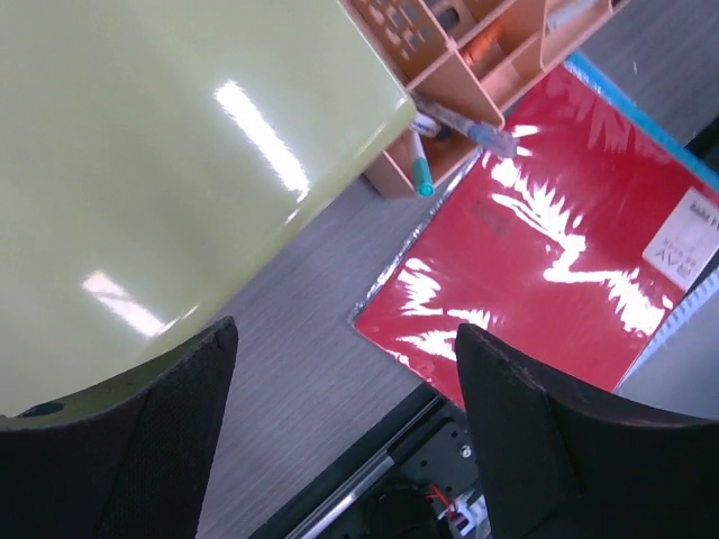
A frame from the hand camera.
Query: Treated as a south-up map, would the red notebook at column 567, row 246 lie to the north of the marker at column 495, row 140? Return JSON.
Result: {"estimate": "yes"}
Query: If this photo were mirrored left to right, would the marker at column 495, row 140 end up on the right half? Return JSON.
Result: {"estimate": "no"}
